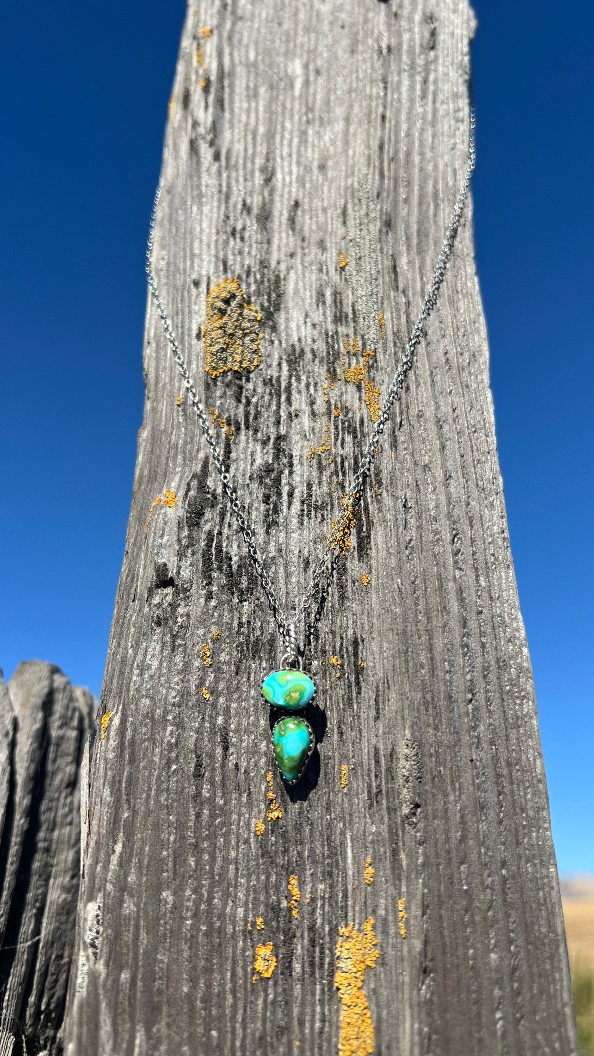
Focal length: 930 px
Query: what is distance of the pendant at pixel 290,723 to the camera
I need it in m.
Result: 0.22 m
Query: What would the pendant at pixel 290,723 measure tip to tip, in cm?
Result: 3 cm
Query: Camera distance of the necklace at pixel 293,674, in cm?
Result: 22 cm
